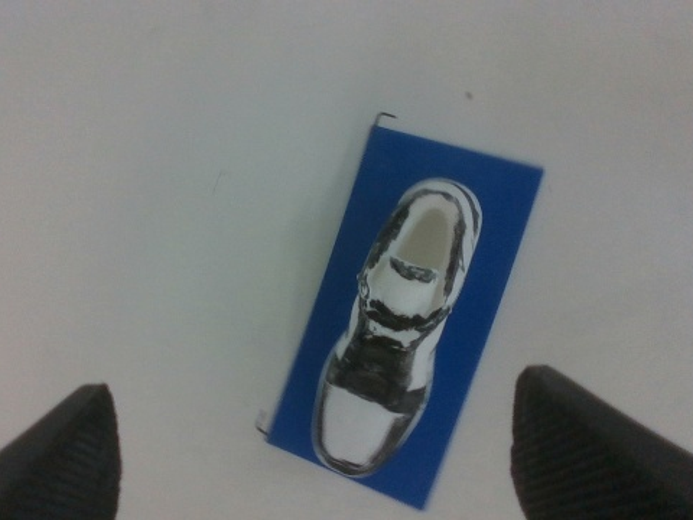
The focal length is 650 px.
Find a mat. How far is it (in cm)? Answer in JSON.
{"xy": [504, 247], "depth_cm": 35.7}
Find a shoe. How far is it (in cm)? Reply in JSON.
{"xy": [399, 332], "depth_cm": 31.5}
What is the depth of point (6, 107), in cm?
45.9
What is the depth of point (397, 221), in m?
0.318
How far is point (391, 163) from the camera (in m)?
0.379
